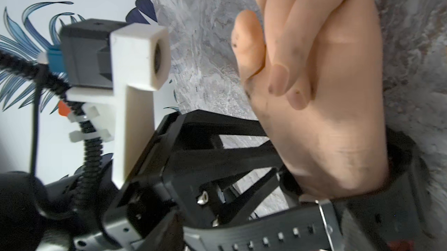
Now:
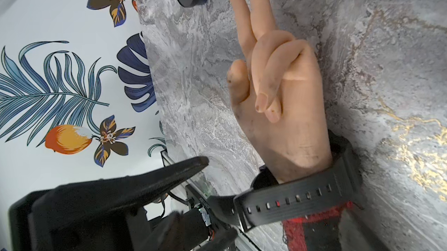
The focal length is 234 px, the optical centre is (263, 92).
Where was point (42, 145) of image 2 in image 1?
[56, 112]
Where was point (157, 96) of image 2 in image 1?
[169, 63]
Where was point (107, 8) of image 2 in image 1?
out of view
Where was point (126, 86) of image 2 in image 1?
hidden
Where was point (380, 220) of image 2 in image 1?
out of view
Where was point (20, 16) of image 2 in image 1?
out of view
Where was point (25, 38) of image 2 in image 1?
out of view
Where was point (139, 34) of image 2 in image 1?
out of view
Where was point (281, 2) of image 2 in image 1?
out of view
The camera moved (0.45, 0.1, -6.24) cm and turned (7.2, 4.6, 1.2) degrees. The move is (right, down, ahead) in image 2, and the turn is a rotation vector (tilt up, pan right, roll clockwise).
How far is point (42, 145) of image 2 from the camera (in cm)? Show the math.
Same point in image 1: (56, 112)
Lens distortion: small
Without the rotation = (56, 112) rotated by (-7.2, -4.6, -1.2) degrees = (16, 150)
Shift in x = 16 − 42 = -26 px
Pixels from centre = 16 − 263 = -247 px
Depth = (focal length × move right − pixels from centre × move ahead) ÷ shift = (234 × 0.45 − (-247) × (-6.24)) ÷ (-26) = (105.3 − 1541.28) ÷ (-26) = -1435.98 ÷ (-26) = 55.2 cm
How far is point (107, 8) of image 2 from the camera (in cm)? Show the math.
Same point in image 1: out of view, so can't triangulate
Depth ≈ 59.3 cm
